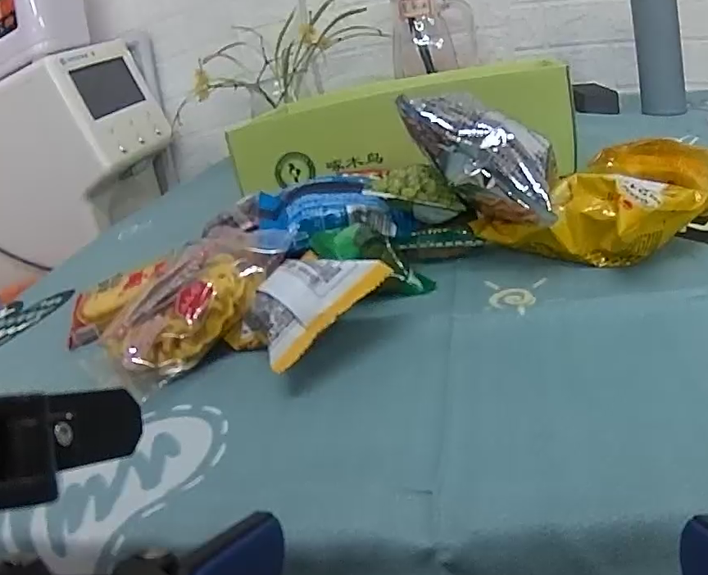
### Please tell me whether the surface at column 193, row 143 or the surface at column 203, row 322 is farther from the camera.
the surface at column 193, row 143

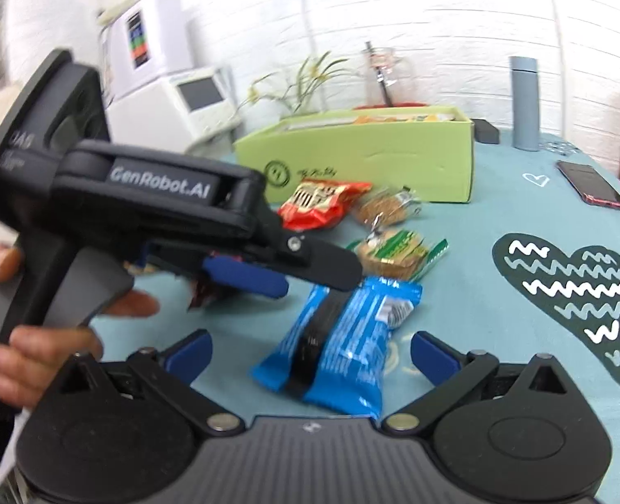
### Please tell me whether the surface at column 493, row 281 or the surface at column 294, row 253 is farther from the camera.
the surface at column 493, row 281

